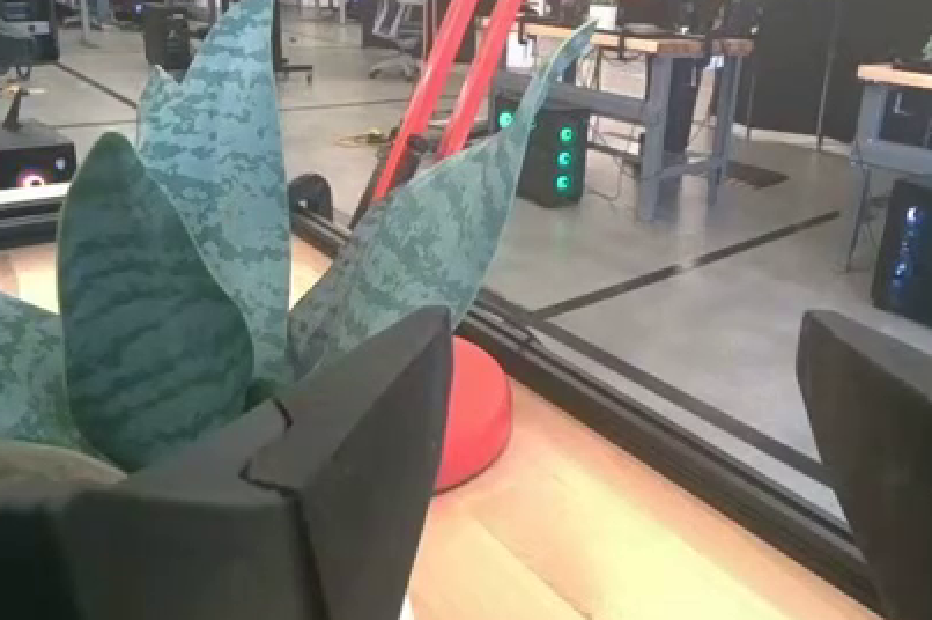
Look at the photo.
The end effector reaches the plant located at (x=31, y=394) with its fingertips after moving 120 millimetres left, 31 millimetres down and 38 millimetres forward.
